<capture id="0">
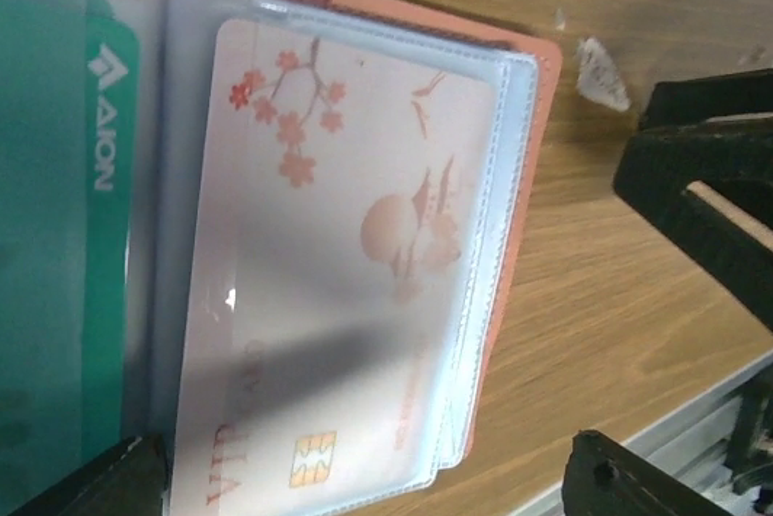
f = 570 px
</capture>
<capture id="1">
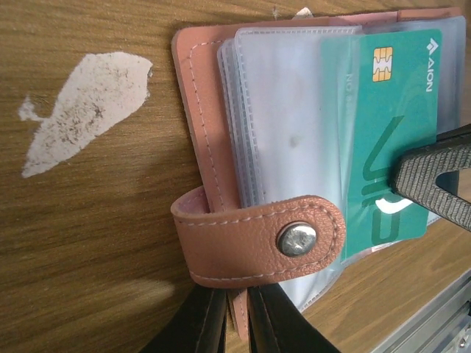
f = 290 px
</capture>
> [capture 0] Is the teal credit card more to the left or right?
Left
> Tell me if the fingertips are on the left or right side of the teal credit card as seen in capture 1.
Left
